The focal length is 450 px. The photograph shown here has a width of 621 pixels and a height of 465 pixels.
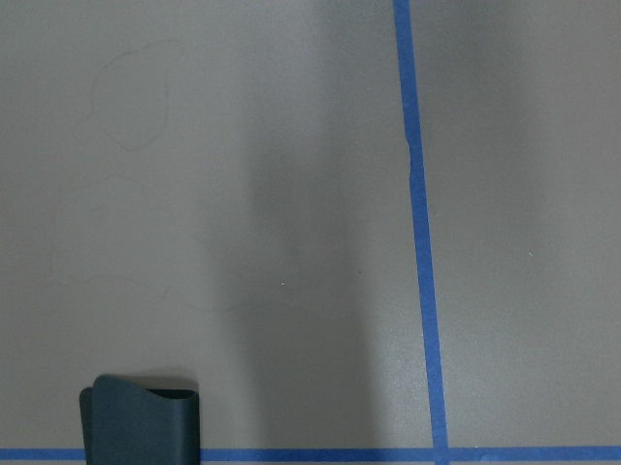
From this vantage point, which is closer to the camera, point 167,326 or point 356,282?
point 356,282

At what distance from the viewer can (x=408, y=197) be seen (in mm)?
298

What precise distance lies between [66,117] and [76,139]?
0.058 feet

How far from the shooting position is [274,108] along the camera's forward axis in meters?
0.31

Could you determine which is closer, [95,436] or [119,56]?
[119,56]

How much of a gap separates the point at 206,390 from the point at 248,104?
213mm

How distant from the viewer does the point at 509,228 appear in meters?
0.29

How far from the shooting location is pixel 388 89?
0.29 m

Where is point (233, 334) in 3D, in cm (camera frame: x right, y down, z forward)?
(-5.7, 7.6, 32.9)

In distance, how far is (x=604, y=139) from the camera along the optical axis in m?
0.27

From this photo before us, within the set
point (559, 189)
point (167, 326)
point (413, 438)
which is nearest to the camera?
point (559, 189)

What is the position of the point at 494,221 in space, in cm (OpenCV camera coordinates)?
(11.9, -0.6, 29.0)

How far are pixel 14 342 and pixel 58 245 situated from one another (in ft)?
0.31

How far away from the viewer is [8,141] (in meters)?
0.35

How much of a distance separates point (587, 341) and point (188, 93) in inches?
12.41

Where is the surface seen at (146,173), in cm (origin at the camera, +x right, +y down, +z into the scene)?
(-12.1, -4.2, 33.0)

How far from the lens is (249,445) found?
333 millimetres

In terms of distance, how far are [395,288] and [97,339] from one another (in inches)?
9.19

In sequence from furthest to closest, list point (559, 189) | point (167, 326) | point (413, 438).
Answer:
point (167, 326), point (413, 438), point (559, 189)

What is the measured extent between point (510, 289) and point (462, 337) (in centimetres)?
4.5

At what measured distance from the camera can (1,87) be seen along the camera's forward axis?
345 mm

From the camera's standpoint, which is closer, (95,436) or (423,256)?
(423,256)

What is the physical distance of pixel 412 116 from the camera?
0.29 meters
